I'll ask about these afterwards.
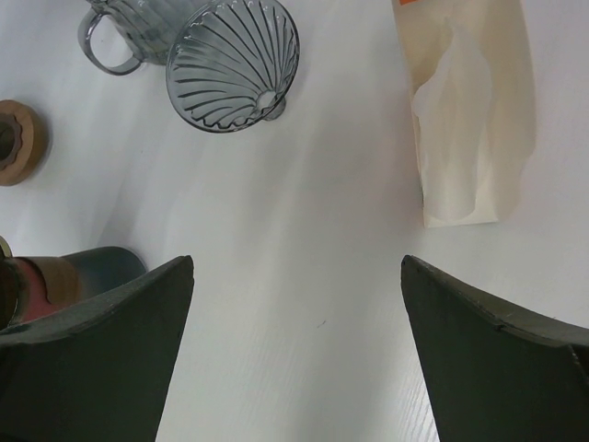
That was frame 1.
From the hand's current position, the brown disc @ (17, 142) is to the left.
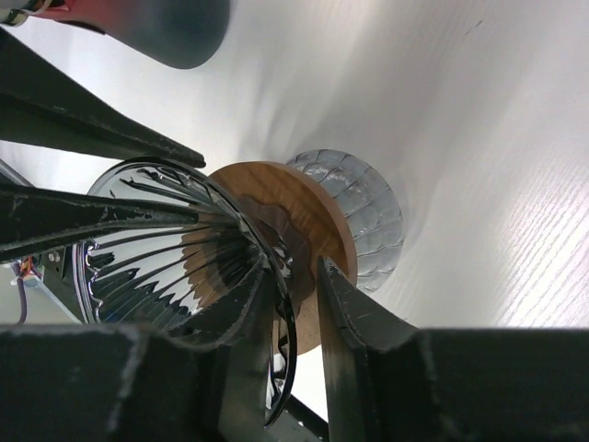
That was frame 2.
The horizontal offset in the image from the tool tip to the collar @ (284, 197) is 0.2 inches to the left.
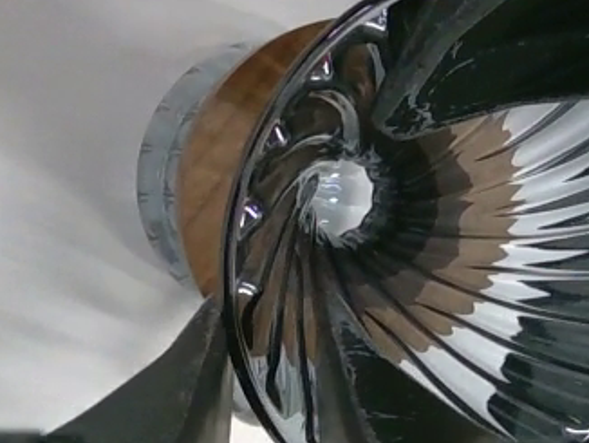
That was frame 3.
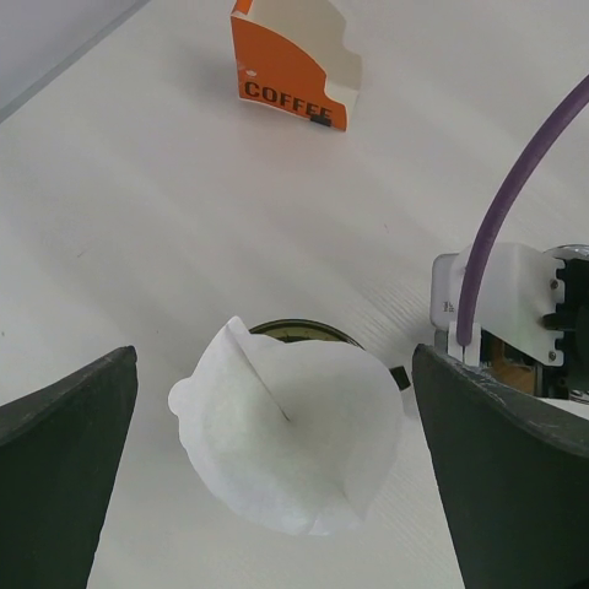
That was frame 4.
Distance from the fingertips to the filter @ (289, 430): 6.9 inches.
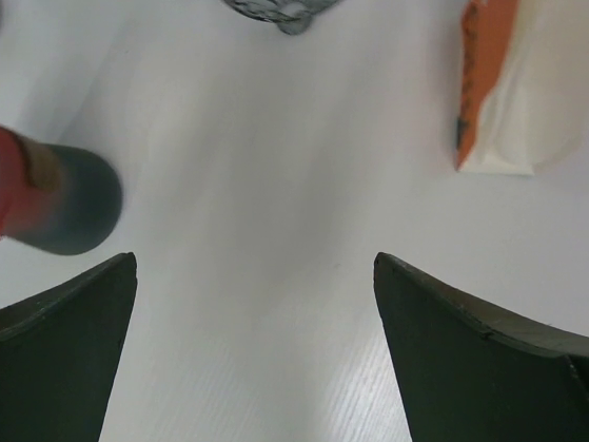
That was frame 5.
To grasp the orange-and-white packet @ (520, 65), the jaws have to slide right.
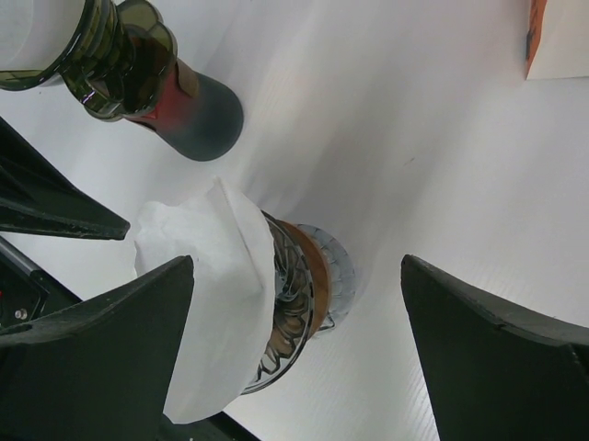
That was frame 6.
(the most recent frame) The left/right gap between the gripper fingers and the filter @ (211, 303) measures 1.6 inches to the left.
